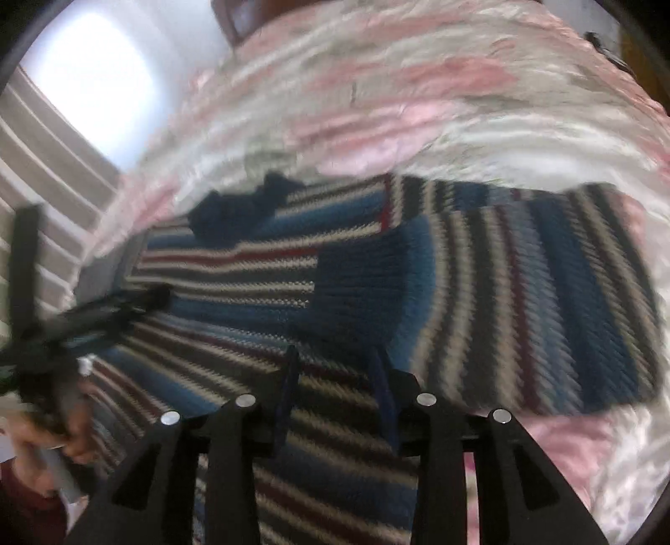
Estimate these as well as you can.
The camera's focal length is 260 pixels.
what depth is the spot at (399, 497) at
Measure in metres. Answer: Close to 0.107 metres.
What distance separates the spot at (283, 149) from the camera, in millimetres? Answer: About 313 millimetres.
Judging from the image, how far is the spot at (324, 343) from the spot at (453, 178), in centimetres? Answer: It's about 17.3 centimetres.
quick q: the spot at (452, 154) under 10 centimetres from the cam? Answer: no
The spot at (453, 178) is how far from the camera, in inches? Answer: Estimated at 7.6 inches.
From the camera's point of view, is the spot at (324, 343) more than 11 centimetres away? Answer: yes
